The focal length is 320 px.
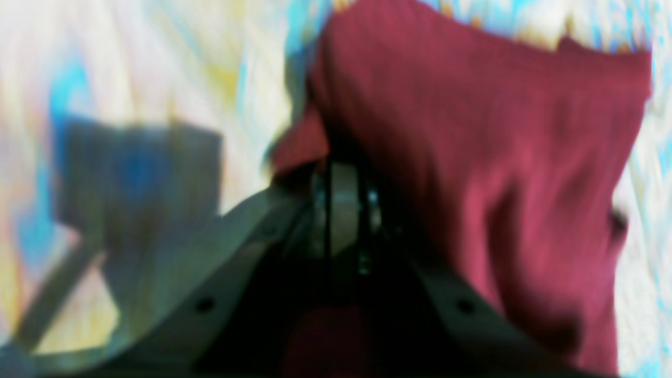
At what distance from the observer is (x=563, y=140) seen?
0.482 ft

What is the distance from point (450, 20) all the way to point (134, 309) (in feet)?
0.489

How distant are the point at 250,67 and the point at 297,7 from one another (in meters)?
0.025

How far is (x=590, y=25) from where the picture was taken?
0.155 meters

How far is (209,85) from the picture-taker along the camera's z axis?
9.9 centimetres

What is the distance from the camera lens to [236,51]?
0.100m

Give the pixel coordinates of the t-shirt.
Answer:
[492,162]

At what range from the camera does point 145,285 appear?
0.097 meters

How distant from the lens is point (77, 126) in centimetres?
8.8

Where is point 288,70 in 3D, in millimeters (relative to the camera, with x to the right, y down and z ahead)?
(-15, -38, 106)

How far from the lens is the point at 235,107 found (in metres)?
0.102

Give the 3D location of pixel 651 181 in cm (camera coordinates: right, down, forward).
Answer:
(19.2, -0.5, 19.1)

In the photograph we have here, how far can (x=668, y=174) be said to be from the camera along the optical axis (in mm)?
197

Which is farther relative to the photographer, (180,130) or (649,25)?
(649,25)

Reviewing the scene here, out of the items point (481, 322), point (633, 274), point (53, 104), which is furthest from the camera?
point (633, 274)

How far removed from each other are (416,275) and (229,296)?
0.131ft

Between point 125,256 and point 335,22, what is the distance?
0.324ft

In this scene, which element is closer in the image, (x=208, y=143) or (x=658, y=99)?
(x=208, y=143)
